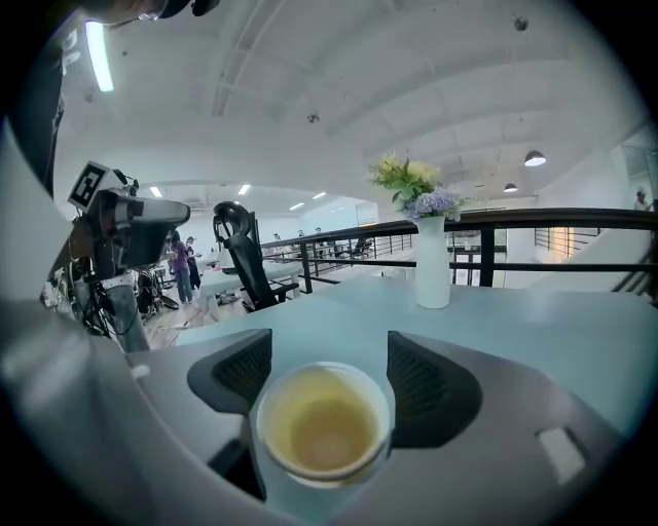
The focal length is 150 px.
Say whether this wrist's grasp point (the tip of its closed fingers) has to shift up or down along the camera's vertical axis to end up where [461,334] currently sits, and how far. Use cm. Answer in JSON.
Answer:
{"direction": "down", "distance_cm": 10.3}

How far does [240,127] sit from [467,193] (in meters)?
6.807

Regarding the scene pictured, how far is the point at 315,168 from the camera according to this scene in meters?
3.650

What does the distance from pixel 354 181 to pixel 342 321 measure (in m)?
5.017

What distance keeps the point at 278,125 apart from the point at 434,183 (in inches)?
145.19

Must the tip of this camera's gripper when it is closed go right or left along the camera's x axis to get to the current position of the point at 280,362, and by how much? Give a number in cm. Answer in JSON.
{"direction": "left", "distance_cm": 8.6}

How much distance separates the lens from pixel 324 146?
3467 millimetres

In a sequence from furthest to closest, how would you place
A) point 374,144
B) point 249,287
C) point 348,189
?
point 348,189, point 374,144, point 249,287

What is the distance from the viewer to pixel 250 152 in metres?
2.538

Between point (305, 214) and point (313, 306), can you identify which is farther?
point (305, 214)

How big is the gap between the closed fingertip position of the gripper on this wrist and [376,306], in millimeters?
374

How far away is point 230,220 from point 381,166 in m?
0.619

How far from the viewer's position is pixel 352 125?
299.1cm

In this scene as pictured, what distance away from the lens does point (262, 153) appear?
2713 mm

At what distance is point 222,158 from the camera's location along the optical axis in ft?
7.315

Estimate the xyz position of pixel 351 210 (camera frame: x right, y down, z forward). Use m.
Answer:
(0.845, -1.903, 6.176)

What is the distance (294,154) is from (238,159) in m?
1.283

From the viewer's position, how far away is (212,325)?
0.383 metres

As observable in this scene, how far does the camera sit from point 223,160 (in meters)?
2.258

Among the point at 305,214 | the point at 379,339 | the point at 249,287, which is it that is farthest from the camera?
the point at 305,214

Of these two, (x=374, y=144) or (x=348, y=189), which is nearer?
(x=374, y=144)

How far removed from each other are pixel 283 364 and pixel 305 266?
1.306 m

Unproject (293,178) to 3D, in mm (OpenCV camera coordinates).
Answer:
(-874, -1860, 3414)

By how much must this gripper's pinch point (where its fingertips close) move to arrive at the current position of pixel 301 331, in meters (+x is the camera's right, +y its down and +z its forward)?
(-0.063, 0.130, 0.249)

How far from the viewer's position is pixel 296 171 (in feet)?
11.088

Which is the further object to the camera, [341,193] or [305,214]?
[305,214]

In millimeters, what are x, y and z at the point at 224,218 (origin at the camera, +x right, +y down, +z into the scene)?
(-470, -170, 604)
